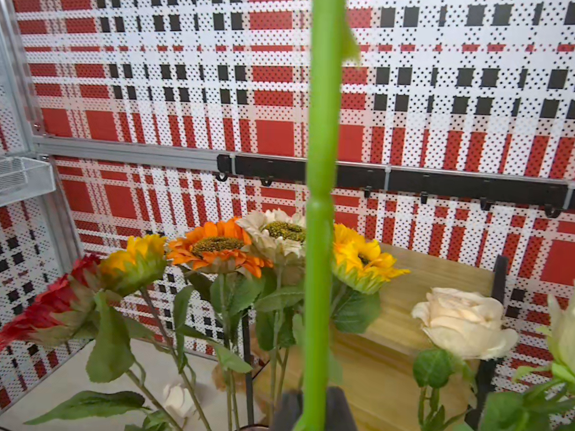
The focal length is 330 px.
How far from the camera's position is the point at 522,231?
1.608 feet

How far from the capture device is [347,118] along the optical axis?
51.9cm

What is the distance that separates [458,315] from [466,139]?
0.964 ft

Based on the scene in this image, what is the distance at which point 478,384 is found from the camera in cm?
28.6

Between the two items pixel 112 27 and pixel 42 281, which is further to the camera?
pixel 42 281

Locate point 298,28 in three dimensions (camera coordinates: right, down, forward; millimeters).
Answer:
(18, -257, 497)

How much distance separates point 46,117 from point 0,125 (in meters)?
0.075

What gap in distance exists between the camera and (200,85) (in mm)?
583

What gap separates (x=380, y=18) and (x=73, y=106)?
597mm

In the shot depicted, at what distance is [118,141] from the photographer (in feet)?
2.243

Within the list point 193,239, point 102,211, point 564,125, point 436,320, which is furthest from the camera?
point 102,211

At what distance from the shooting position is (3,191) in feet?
2.033

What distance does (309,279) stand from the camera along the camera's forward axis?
0.063 meters

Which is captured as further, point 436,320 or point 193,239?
point 193,239

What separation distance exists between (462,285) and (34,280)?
0.877 m

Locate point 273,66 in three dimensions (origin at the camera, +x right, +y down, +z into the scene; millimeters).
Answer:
(-19, -217, 529)

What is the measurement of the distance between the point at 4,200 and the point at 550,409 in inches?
31.25

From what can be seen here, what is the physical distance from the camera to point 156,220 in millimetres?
735

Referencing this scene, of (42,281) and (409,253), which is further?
(42,281)

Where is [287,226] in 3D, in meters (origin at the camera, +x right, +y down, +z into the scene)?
(0.002, 0.010, 0.331)

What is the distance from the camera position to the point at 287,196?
609mm

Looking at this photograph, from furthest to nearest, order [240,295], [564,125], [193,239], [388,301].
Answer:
[564,125]
[388,301]
[193,239]
[240,295]

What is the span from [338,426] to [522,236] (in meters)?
0.547
